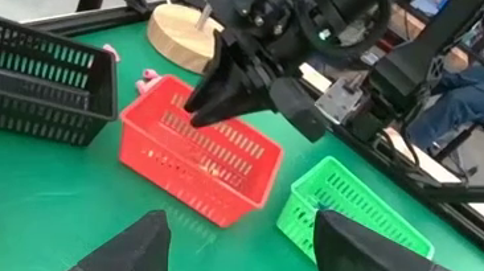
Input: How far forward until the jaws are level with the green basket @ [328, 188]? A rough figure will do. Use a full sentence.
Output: The axial distance from the jaws to the green basket @ [328, 188] is 37 cm.
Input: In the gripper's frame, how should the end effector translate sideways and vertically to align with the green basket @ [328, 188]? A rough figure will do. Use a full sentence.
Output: The in-plane displacement from the gripper axis to the green basket @ [328, 188] amounts to 14 cm to the right and 15 cm down.
